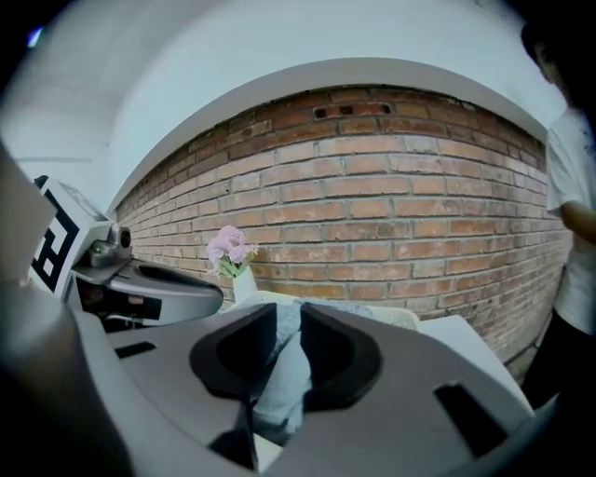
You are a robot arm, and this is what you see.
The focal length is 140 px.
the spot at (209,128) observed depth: 41.0 centimetres
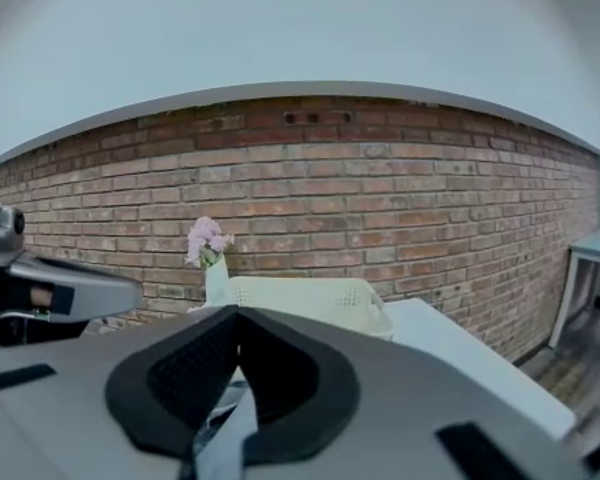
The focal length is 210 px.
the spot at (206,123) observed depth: 55.9 centimetres
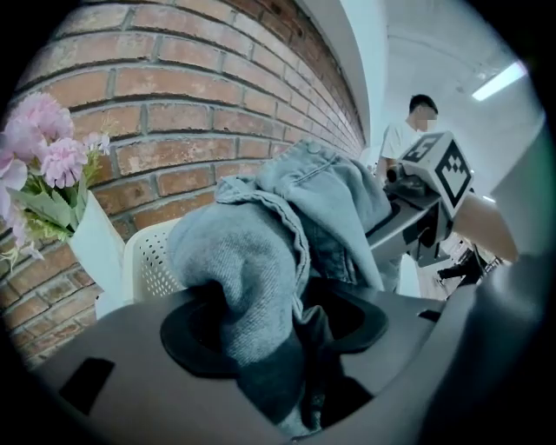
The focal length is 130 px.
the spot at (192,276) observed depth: 6.5 centimetres
